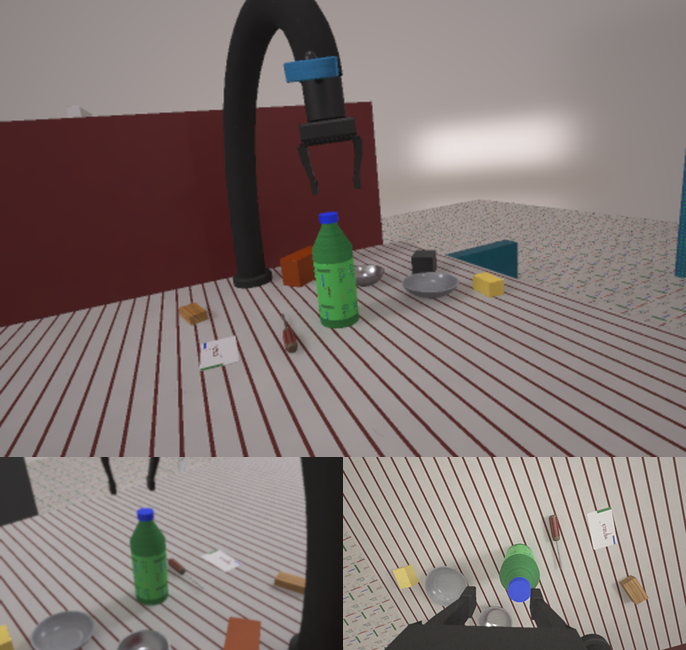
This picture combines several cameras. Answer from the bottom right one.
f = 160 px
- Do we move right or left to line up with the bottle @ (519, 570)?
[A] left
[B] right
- B
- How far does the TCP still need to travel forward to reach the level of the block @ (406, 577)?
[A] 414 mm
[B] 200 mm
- B
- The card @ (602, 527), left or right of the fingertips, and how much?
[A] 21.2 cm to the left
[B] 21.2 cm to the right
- B
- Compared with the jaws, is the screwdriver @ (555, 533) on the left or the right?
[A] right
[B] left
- A
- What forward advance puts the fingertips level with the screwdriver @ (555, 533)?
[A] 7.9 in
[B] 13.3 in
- A
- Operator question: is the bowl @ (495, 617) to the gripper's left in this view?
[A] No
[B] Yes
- B
